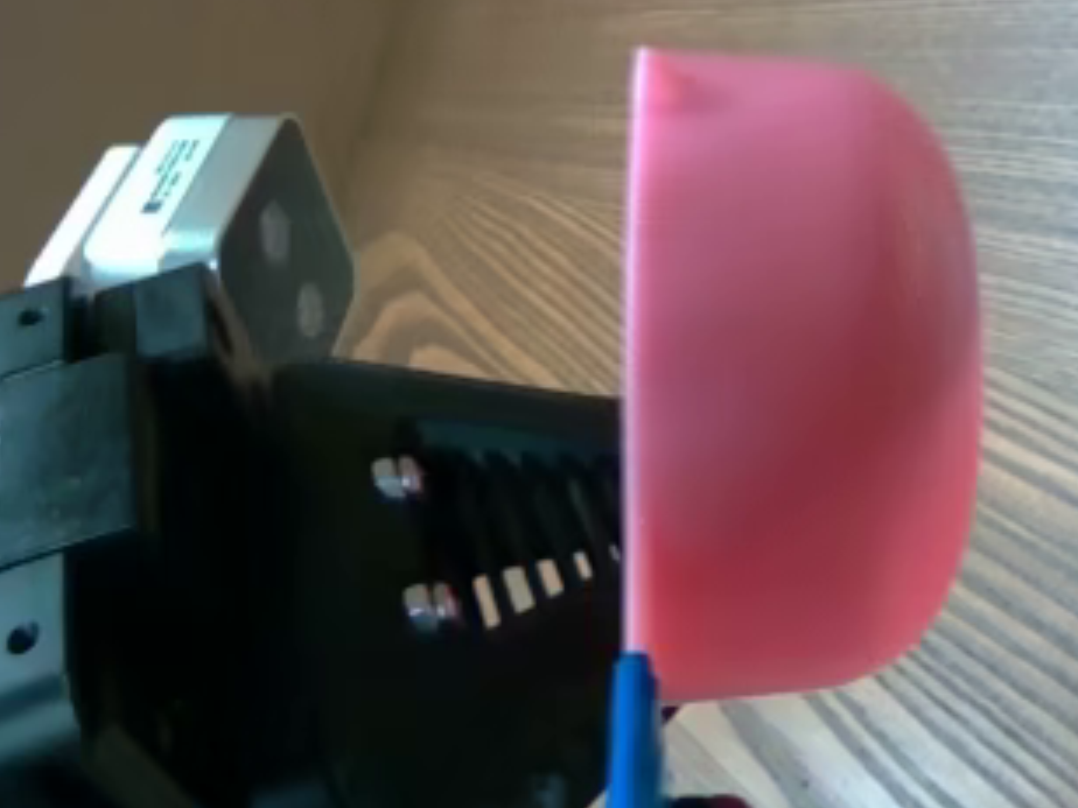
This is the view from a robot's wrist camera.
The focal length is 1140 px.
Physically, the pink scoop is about 6.7cm in length.
